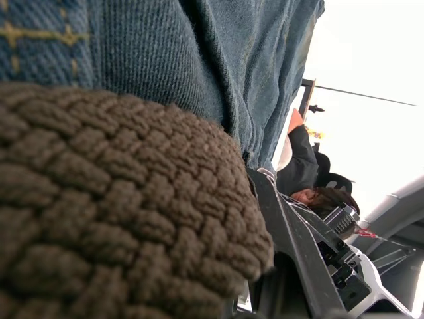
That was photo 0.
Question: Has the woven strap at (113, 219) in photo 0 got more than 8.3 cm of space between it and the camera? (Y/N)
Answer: N

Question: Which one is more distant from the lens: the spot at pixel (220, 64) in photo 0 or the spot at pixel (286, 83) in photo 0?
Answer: the spot at pixel (286, 83) in photo 0

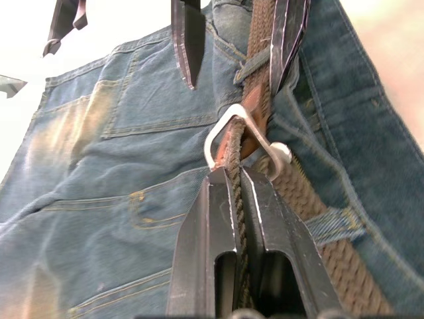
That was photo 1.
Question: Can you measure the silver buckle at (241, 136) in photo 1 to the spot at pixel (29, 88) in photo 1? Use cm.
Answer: 59 cm

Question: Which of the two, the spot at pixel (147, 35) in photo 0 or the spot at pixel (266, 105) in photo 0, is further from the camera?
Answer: the spot at pixel (266, 105) in photo 0

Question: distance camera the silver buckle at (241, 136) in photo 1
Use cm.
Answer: 10 cm

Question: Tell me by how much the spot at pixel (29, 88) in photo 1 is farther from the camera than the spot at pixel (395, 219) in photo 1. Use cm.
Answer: 39 cm

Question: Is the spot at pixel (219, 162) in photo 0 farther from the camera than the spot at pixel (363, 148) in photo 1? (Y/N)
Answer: N

